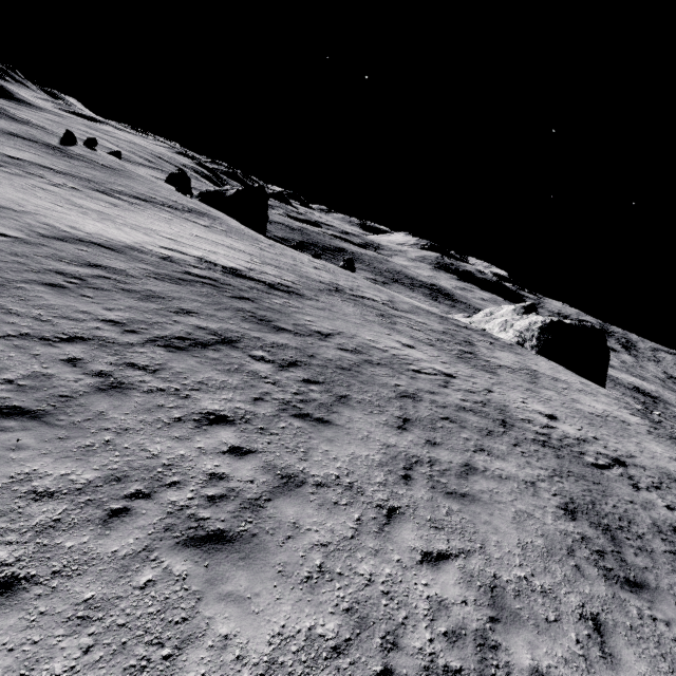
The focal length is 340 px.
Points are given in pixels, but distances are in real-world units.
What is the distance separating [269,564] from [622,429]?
2311cm

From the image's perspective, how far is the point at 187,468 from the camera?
5918 millimetres

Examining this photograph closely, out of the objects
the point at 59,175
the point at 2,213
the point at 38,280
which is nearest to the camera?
the point at 38,280

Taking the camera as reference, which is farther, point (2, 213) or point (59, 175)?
point (59, 175)

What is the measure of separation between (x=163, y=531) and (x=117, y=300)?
8.36 meters

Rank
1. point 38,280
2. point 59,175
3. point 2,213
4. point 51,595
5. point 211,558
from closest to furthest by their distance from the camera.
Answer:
1. point 51,595
2. point 211,558
3. point 38,280
4. point 2,213
5. point 59,175

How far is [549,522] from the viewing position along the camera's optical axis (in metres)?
8.66

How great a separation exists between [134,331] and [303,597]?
26.0ft

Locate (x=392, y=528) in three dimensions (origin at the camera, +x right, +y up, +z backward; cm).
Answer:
(104, -364, -646)

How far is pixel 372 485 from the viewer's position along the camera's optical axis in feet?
24.1

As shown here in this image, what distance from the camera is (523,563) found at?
22.8 feet

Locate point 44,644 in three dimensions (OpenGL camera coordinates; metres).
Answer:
(-2.92, -3.05, -3.36)

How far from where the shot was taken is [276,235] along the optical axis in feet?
252

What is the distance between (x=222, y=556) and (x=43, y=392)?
4.55 meters

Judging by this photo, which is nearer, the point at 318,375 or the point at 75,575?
the point at 75,575

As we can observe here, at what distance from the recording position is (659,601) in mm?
7469

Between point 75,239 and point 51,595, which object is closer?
point 51,595

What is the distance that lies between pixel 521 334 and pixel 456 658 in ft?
131

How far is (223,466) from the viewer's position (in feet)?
20.6

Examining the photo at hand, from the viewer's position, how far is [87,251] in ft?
44.0

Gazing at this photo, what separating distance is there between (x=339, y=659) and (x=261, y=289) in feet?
52.1

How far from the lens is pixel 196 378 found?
8469 mm

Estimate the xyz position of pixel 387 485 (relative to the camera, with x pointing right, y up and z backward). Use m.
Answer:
(1.10, -3.29, -7.54)
